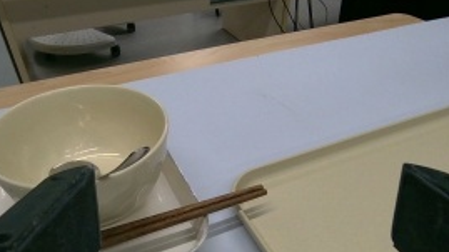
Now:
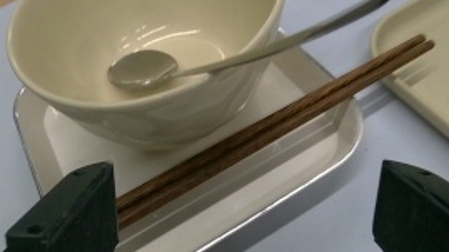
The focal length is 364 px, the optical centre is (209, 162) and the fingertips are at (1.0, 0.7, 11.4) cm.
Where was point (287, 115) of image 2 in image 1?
[157, 220]
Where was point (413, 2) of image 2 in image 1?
[272, 162]
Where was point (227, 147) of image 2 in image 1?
[109, 233]
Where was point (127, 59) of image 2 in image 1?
[68, 164]
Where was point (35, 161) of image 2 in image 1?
out of view
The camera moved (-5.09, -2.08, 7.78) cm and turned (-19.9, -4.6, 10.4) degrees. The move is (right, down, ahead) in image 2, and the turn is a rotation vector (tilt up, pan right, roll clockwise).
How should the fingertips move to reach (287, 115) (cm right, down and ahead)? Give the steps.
Same point in image 1: (157, 220)
Lens distortion: small
Without the rotation = (157, 220) rotated by (19.9, 4.6, -10.4) degrees = (186, 99)
Parallax in x = 186 - 287 = -101 px
Pixels from centre = 186 - 209 = -23 px
Depth = (focal length · move right - pixels from centre · move ahead) / parallax = (364 · (-5.09) - (-23) · 7.78) / (-101) = (-1852.76 - (-178.94)) / (-101) = -1673.82 / (-101) = 16.6 cm
Right of the camera = (x - centre x) · depth / focal length = (287 - 209) · 16.6 / 364 = 3.6 cm
Down from the camera = (y - centre y) · depth / focal length = (115 - 162) · 16.6 / 364 = -2.1 cm
Offset = (right, down, depth) - fingertips = (3.6, -2.1, 16.6) - (1.0, 0.7, 11.4) = (2.6, -2.8, 5.2) cm
Between the fingers? no
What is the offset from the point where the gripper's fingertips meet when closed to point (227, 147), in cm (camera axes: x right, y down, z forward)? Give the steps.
Same point in image 1: (109, 233)
Lens distortion: small
Without the rotation = (109, 233) rotated by (19.9, 4.6, -10.4) degrees = (144, 120)
Parallax in x = 144 - 227 = -83 px
Pixels from centre = 144 - 209 = -65 px
Depth = (focal length · move right - pixels from centre · move ahead) / parallax = (364 · (-5.09) - (-65) · 7.78) / (-83) = (-1852.76 - (-505.7)) / (-83) = -1347.06 / (-83) = 16.2 cm
Right of the camera = (x - centre x) · depth / focal length = (227 - 209) · 16.2 / 364 = 0.8 cm
Down from the camera = (y - centre y) · depth / focal length = (147 - 162) · 16.2 / 364 = -0.7 cm
Offset = (right, down, depth) - fingertips = (0.8, -0.7, 16.2) - (1.0, 0.7, 11.4) = (-0.2, -1.4, 4.8) cm
Between the fingers? no
